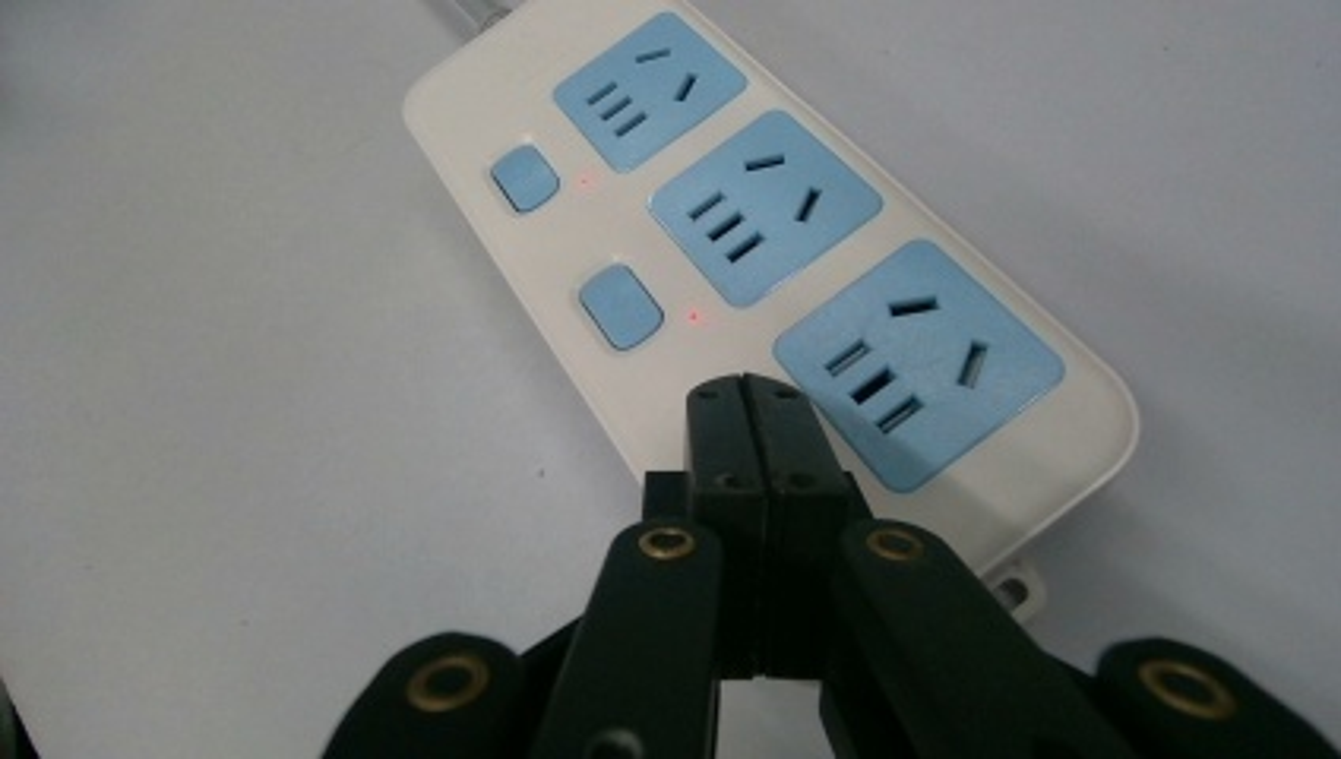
What's the range from the camera to the small blue switch at (621, 308)? Use a full sentence.
From where the picture was taken, the small blue switch at (621, 308) is about 130 mm away.
Could you tell me the width of the small blue switch at (621, 308)? Use a full sentence.
The true width of the small blue switch at (621, 308) is 10 mm.
